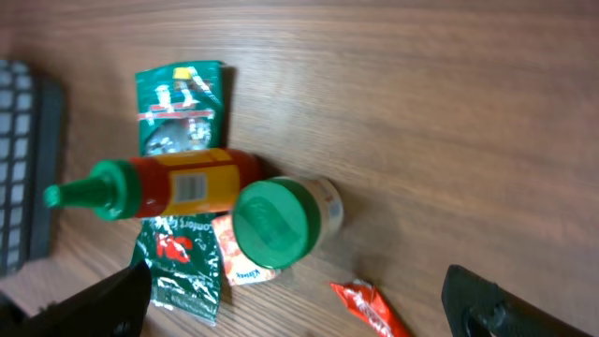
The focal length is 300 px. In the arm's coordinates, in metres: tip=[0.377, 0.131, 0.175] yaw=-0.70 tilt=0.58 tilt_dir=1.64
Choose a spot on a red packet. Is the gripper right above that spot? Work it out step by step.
Red packet: at (362, 300)
Spot straight below the gripper: (386, 203)
Gap right in the image: about -0.018 m
Gap up in the image: about -0.084 m
Image right, in the arm's axes = (cos(yaw), sin(yaw)) = (cos(-0.70), sin(-0.70)) = (0.765, -0.644)
Image up, in the arm's axes = (-sin(yaw), cos(yaw)) = (0.644, 0.765)
Move = gap right * image right + gap up * image up = -0.018 * (0.765, -0.644) + (-0.084) * (0.644, 0.765) = (-0.068, -0.053) m
New position = tip + move = (0.377, 0.131) + (-0.068, -0.053) = (0.309, 0.078) m
Length of the move = sqrt((-0.068)^2 + (-0.053)^2) = 0.086 m
Lined up (within 0.02 m)? 0.086 >= 0.02, so no
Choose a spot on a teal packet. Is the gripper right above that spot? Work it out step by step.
Teal packet: at (180, 87)
Spot straight below the gripper: (386, 203)
Gap right in the image: about -0.224 m
Gap up in the image: about 0.120 m
Image right, in the arm's axes = (cos(yaw), sin(yaw)) = (cos(-0.70), sin(-0.70)) = (0.765, -0.644)
Image up, in the arm's axes = (-sin(yaw), cos(yaw)) = (0.644, 0.765)
Move = gap right * image right + gap up * image up = -0.224 * (0.765, -0.644) + 0.120 * (0.644, 0.765) = (-0.094, 0.236) m
New position = tip + move = (0.377, 0.131) + (-0.094, 0.236) = (0.283, 0.367) m
Length of the move = sqrt((-0.094)^2 + 0.236^2) = 0.254 m
Lined up (within 0.02 m)? 0.254 >= 0.02, so no
